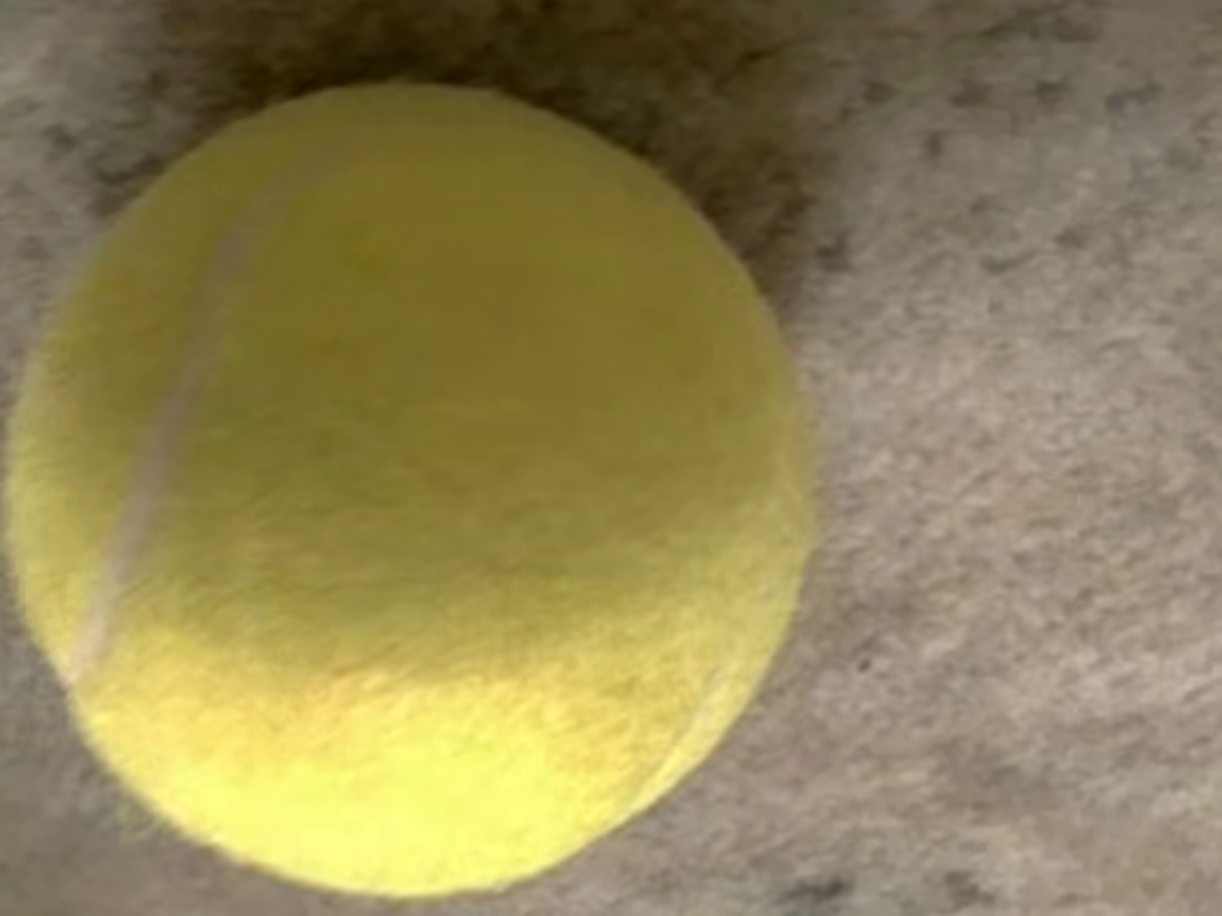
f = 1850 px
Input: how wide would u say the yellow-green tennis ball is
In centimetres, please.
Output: 6.1
